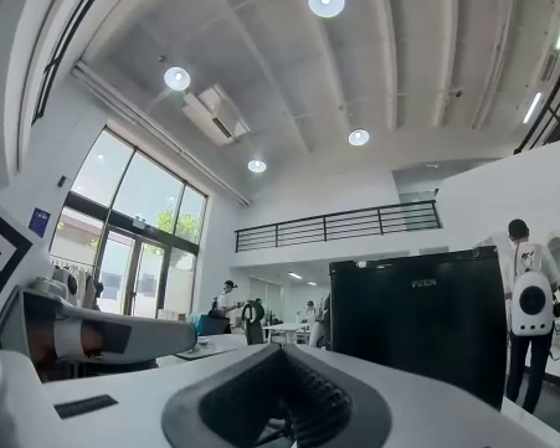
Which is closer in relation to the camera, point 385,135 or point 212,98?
point 212,98

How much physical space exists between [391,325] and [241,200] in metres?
6.586

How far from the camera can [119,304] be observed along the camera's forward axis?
9.977ft

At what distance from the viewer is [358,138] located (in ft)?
14.906

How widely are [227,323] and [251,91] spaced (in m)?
5.323

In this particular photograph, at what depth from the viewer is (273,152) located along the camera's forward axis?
6.248 meters

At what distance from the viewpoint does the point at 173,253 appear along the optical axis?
456.7cm

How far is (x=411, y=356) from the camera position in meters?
0.293

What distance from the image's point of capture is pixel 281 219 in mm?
6040

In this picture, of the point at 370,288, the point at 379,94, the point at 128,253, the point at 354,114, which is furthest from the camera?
the point at 354,114

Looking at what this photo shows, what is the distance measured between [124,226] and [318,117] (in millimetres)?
5718

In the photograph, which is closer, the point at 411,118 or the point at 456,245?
the point at 456,245

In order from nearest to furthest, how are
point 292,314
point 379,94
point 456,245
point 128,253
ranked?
point 456,245
point 128,253
point 379,94
point 292,314

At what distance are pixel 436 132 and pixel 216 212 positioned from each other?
7430 mm

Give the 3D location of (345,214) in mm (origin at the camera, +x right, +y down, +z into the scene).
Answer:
(1864, -309, 5193)

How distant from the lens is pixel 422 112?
171.83 inches

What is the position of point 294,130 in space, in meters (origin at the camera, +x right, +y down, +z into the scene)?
(0.430, -2.795, 5.438)

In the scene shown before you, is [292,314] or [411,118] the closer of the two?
[411,118]

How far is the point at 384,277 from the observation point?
0.380 metres

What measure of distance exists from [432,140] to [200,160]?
6.880 metres

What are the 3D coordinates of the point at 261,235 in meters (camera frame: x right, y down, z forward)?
(-0.612, 0.360, 6.117)

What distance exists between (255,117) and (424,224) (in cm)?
539.7

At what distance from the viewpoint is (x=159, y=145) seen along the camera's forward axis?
14.350 ft
